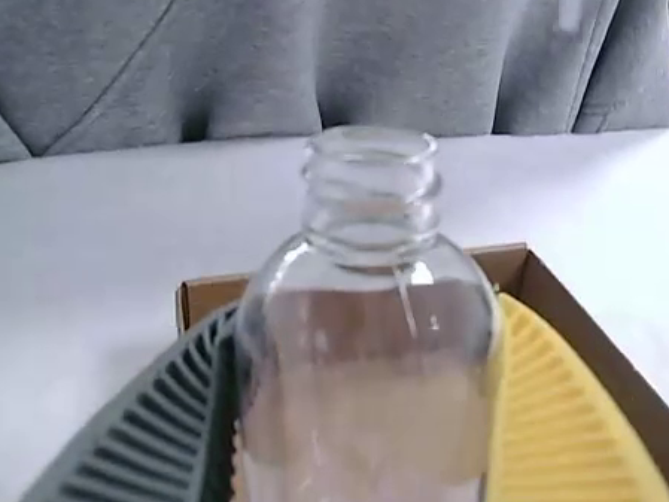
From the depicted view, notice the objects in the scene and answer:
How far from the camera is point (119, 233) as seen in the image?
39.9cm

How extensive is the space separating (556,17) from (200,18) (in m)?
0.23

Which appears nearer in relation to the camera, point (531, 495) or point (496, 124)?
point (531, 495)

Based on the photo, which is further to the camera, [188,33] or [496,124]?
[496,124]

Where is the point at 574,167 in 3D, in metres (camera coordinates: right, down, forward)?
(0.174, -0.061, 0.484)

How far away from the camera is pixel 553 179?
46.7 centimetres

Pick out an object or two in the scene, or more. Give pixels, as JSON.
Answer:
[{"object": "clear bottle", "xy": [371, 346]}]

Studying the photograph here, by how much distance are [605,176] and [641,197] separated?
0.103 ft

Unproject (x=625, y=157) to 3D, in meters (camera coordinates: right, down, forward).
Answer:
(0.219, -0.071, 0.501)

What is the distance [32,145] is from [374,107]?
227mm

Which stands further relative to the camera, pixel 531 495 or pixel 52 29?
pixel 52 29

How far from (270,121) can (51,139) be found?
142 millimetres

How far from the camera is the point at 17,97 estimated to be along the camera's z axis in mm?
406

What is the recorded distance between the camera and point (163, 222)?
0.41 m

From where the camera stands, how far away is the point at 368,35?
1.383ft

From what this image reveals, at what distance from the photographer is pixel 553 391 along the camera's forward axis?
4.00 inches

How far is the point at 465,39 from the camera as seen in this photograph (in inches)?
17.36

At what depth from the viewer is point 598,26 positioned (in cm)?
44.2
